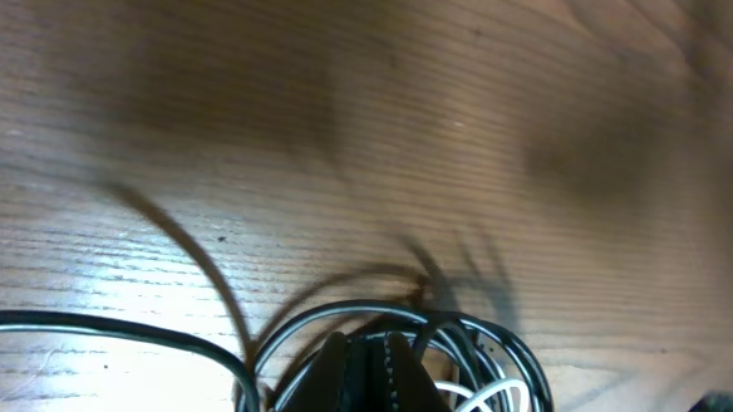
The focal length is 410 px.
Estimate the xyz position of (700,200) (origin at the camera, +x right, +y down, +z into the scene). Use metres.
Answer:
(0.209, -0.004, 0.251)

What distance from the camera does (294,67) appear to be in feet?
0.445

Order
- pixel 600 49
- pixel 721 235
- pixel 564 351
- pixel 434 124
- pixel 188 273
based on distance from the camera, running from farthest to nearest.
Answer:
pixel 721 235 > pixel 564 351 > pixel 600 49 > pixel 434 124 > pixel 188 273

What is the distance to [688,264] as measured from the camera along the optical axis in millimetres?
263

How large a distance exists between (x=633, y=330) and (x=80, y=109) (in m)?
0.306

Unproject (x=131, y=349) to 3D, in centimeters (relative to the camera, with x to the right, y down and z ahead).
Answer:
(-8.0, 4.9, 13.7)

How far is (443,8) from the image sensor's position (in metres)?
0.152

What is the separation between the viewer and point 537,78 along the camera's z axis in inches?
6.98

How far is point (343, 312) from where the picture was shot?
0.166 meters

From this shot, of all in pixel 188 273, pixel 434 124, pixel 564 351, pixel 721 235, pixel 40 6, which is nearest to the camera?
pixel 40 6

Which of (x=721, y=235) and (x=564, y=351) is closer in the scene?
(x=564, y=351)

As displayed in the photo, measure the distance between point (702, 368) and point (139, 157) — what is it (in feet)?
1.306

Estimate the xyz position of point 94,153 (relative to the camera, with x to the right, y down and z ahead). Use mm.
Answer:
(-80, -15, 119)

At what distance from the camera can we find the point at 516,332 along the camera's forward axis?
0.212 m

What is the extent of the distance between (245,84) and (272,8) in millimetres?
25

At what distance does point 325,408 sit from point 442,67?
13.3 centimetres

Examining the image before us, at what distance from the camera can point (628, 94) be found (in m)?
0.203

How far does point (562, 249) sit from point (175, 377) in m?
0.187

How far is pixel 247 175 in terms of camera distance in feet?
0.454

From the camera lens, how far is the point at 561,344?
22.9 centimetres

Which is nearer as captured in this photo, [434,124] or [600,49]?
[434,124]

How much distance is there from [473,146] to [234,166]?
0.097 meters

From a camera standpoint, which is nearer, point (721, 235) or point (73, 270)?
point (73, 270)
